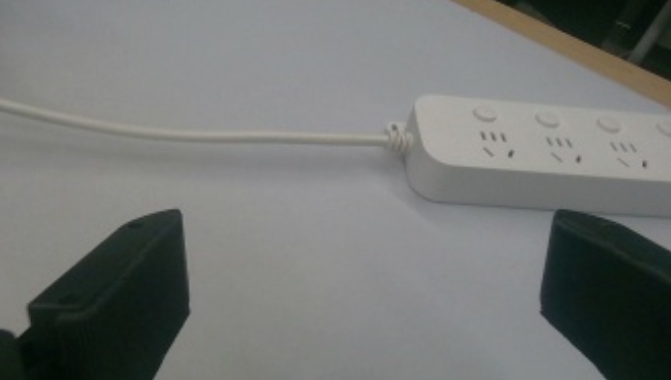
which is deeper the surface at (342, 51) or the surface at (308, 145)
The surface at (342, 51)
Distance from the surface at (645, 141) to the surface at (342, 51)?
226 mm
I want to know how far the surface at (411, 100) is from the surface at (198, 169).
170 mm
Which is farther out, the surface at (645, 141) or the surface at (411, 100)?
The surface at (411, 100)
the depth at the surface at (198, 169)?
260 mm
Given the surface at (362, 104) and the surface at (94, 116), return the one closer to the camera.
The surface at (94, 116)
